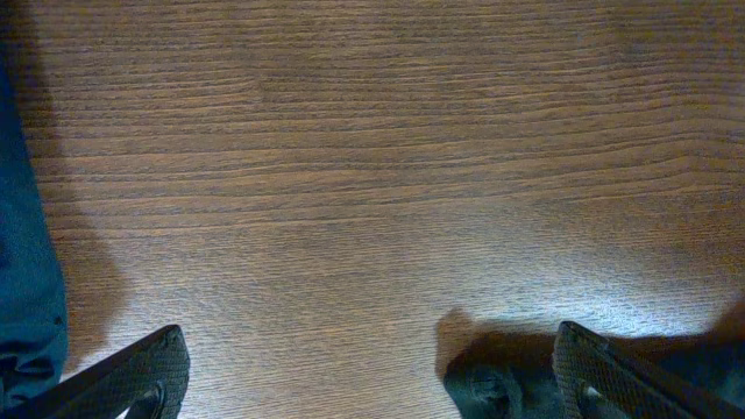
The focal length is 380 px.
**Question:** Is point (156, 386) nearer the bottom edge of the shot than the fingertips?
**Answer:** Yes

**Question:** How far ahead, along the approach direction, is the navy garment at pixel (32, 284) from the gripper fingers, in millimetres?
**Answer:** Roughly 47 millimetres

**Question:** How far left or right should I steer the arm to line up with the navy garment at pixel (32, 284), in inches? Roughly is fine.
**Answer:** 5 inches left

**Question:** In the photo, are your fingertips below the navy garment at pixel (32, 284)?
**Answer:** Yes

